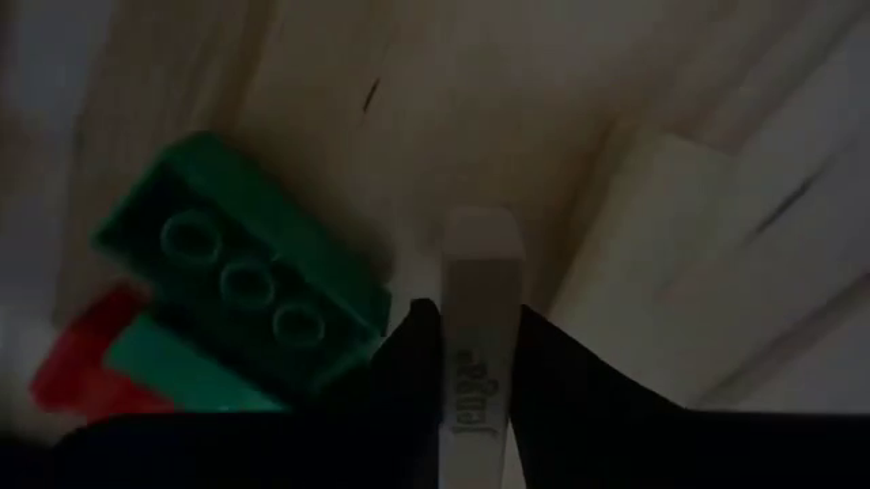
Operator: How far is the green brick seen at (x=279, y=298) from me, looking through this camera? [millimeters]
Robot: 108 mm
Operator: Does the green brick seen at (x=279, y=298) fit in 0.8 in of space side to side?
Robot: no
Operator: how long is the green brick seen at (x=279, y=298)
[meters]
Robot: 0.06 m
